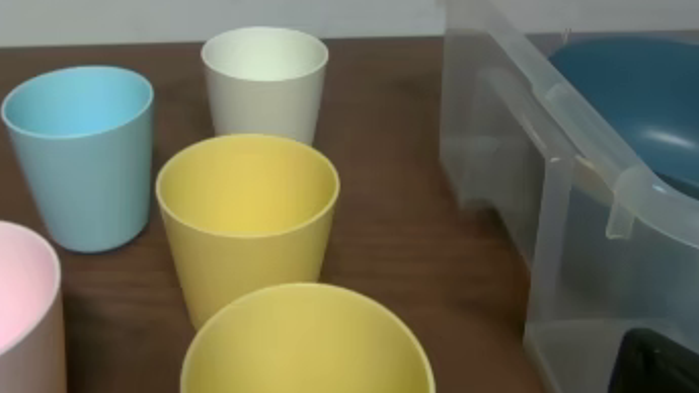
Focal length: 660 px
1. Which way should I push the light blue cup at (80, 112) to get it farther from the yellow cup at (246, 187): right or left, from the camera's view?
left
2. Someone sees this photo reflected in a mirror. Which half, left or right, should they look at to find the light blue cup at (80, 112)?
right
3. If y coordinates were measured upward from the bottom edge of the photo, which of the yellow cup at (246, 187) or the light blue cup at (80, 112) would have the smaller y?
the yellow cup
